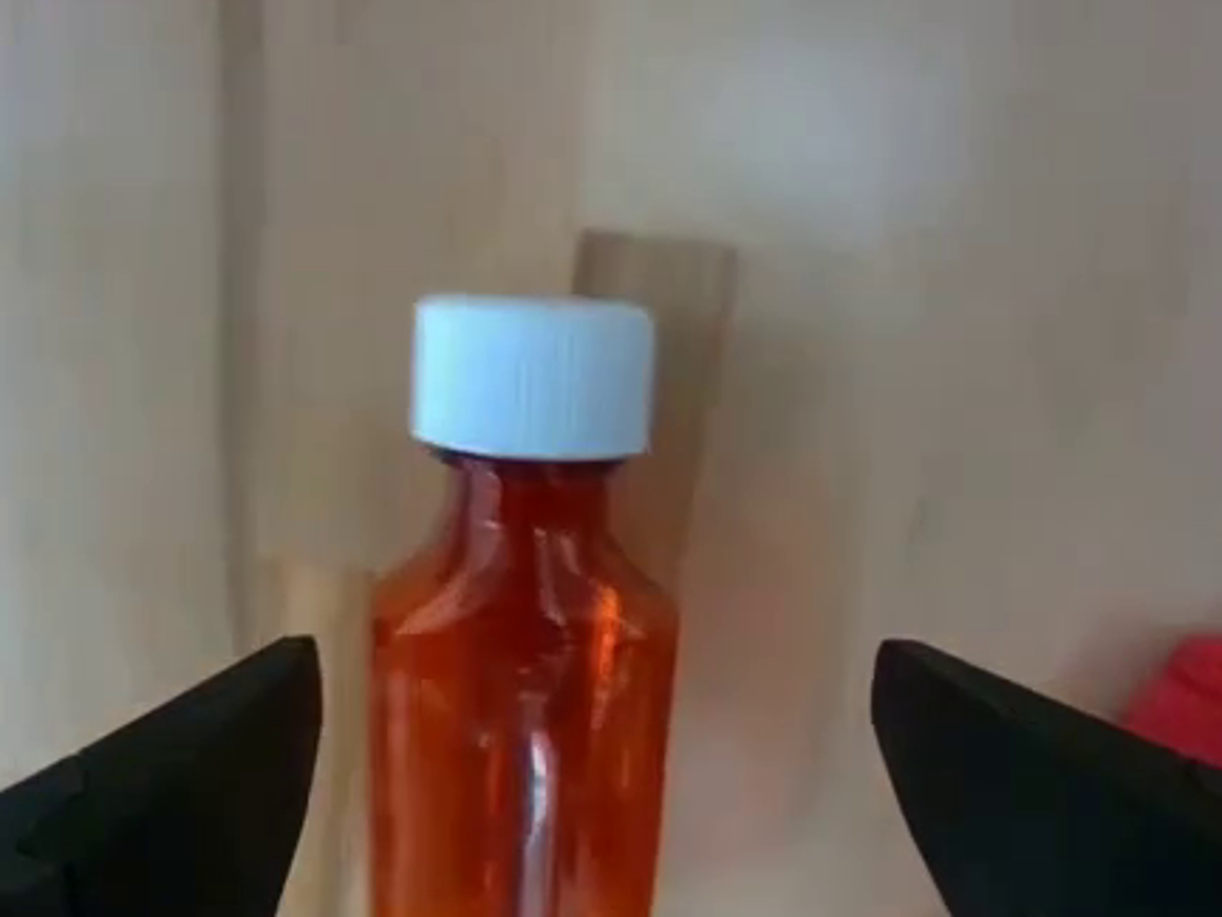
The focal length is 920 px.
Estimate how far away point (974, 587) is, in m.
0.143
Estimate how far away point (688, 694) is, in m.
0.149
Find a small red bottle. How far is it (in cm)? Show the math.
Location: (524, 720)
Edges: (369, 656), (674, 656)
Size in pixels = 674 - 369 = 305 px
Physical size ≈ 3.9 cm
Distance from the camera = focal length * physical size / size in pixels = 920 * 3.9 / 305 = 11.8 cm
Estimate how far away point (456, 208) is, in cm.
12.9
